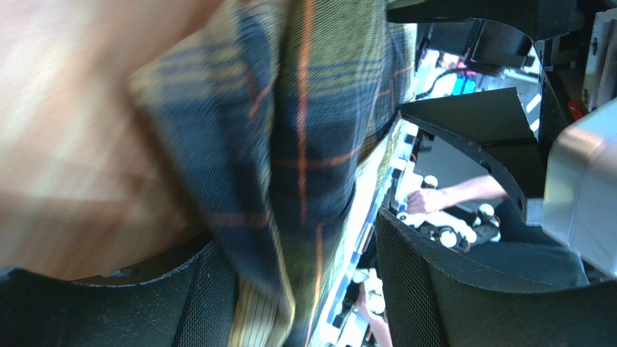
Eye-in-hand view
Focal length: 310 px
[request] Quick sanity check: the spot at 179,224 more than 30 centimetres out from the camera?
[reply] no
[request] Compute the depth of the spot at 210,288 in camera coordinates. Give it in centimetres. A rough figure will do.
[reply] 9 centimetres
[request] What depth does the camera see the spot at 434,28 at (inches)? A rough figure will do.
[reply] 17 inches
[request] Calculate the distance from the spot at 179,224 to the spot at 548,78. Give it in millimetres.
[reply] 175 millimetres
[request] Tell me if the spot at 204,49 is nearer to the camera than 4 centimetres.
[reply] no
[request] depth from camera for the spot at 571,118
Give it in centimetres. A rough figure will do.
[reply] 13 centimetres
